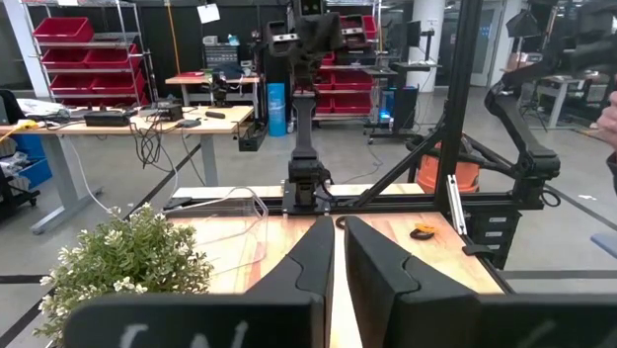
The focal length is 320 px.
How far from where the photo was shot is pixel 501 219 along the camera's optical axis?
85.2 centimetres

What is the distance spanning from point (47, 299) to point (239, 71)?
455.4cm

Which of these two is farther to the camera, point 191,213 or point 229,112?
point 229,112

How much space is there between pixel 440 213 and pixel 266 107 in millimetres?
3926

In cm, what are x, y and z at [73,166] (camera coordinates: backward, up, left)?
(-275.5, 6.4, 203.6)

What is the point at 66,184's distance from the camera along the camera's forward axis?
259.9 cm

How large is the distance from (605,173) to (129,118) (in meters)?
4.40

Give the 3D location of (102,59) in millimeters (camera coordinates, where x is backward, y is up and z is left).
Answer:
(-4363, 1559, 2823)

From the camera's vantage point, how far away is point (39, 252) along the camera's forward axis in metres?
2.14

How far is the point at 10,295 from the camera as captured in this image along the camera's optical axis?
178.7 centimetres

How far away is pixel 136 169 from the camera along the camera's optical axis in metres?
3.36

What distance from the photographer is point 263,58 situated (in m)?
4.55

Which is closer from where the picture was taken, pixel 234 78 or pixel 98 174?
pixel 98 174

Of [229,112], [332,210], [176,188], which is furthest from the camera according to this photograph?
[176,188]

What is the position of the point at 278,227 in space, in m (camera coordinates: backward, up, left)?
(-0.789, -0.133, 0.073)

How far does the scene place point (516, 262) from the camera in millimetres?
1969

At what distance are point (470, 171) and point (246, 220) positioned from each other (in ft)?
6.40

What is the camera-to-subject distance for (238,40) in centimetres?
453.5

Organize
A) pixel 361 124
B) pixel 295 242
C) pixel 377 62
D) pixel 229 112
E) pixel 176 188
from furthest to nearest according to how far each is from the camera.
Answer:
pixel 361 124, pixel 377 62, pixel 176 188, pixel 229 112, pixel 295 242

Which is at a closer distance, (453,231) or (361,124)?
(453,231)

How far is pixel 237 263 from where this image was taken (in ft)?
2.18

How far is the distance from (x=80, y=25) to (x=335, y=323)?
521.1cm

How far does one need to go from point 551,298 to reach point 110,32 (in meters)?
5.51
